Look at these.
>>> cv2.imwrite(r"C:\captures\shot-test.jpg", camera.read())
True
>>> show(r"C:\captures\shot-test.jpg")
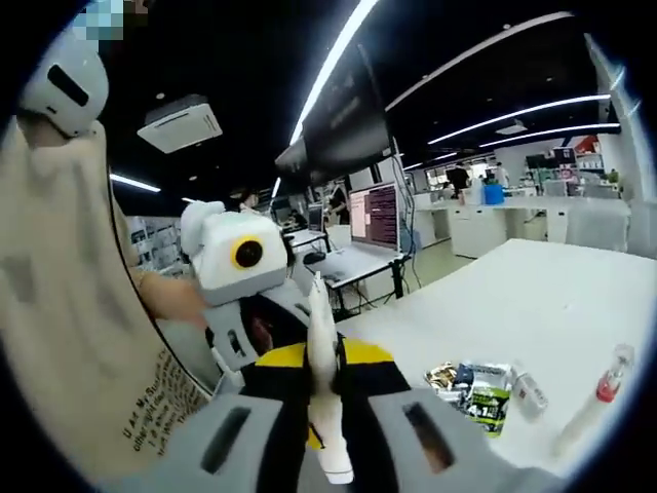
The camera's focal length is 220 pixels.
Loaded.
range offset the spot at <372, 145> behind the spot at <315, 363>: 43.1 centimeters
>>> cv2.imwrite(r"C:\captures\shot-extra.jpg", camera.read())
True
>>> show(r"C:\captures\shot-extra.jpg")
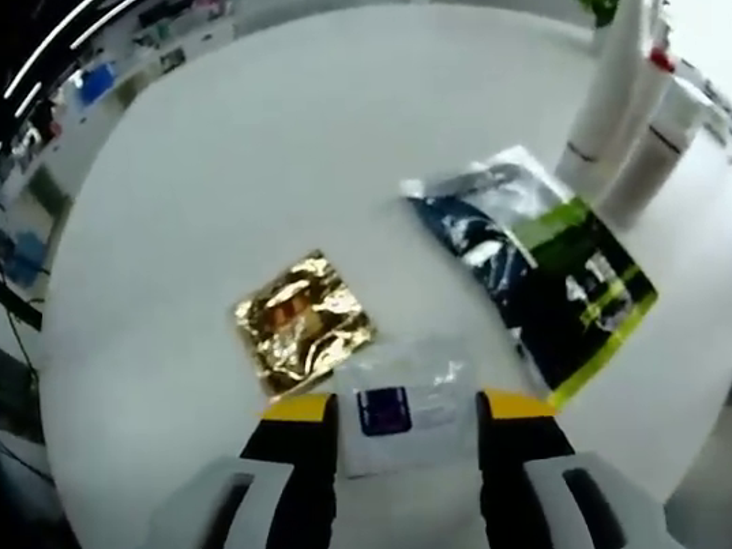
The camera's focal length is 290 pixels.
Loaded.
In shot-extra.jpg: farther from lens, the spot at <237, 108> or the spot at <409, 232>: the spot at <237, 108>
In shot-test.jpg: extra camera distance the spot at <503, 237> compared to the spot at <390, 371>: 198.1 centimeters
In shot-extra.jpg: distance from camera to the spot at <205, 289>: 16.5 centimeters
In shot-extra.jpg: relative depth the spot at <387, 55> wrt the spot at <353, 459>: 21.6 centimeters
